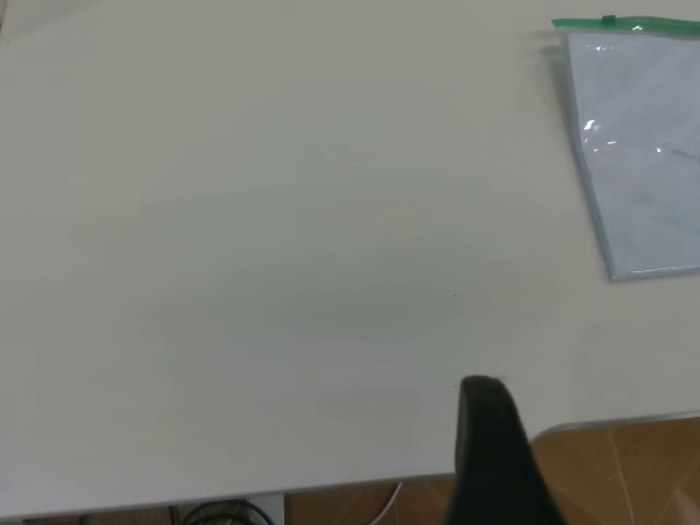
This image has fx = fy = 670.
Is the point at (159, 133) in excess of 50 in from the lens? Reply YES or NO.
NO
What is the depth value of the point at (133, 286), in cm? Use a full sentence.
The point at (133, 286) lies at roughly 51.7 cm from the camera.
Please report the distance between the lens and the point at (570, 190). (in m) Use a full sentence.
The camera sees the point at (570, 190) at a depth of 0.535 m.
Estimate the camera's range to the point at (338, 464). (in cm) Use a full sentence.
The estimated depth of the point at (338, 464) from the camera is 45.4 cm.
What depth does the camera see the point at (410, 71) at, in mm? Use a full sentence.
In this image, the depth of the point at (410, 71) is roughly 593 mm.
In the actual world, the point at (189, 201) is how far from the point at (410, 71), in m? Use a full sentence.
The point at (189, 201) and the point at (410, 71) are 0.224 m apart.
